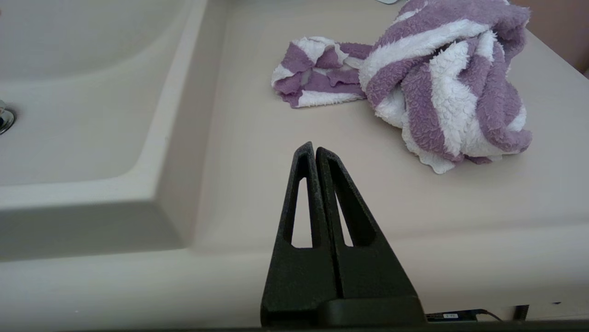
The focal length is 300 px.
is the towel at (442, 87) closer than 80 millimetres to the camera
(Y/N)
N

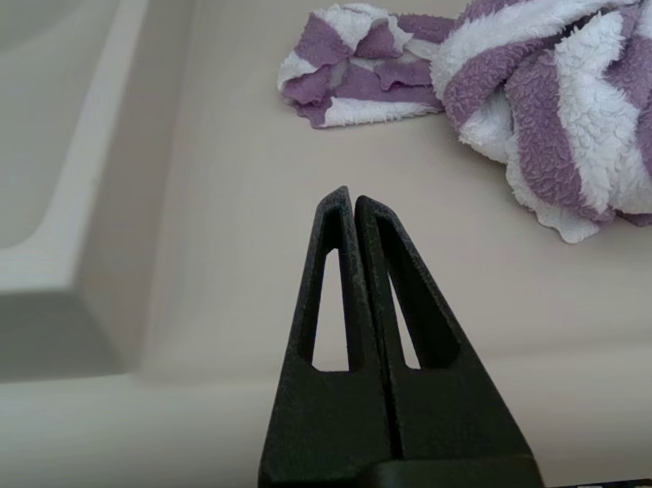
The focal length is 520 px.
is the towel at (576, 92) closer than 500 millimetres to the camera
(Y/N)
Y

